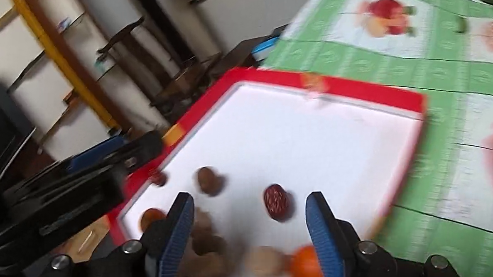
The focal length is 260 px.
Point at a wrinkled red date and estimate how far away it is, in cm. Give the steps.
Pixel: (277, 201)
Edge pixels: (265, 207), (290, 198)
Size in pixels = √((290 - 265)² + (207 - 198)²) = 27 px
Real size ≈ 2.0 cm
Distance = focal length × real size / size in pixels = 260 × 2.0 / 27 = 19.3 cm
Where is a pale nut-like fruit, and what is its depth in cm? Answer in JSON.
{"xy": [261, 262], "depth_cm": 15.4}
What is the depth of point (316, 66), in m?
0.307
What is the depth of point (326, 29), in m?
0.334
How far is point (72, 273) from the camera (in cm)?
5.9
